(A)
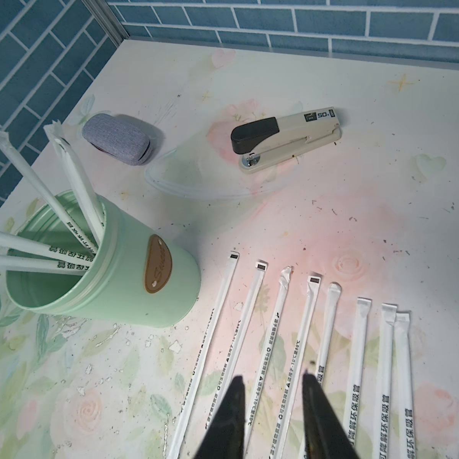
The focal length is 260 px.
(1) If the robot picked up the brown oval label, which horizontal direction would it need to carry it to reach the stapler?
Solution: right
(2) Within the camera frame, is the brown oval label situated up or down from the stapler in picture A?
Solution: down
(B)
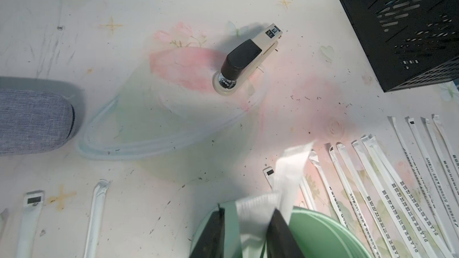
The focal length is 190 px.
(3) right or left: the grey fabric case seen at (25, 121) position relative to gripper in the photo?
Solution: left
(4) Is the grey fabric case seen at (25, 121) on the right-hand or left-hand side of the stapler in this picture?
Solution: left
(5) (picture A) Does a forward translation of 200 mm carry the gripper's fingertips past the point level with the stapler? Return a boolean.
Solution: false
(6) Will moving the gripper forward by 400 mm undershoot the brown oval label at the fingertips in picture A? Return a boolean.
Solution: false
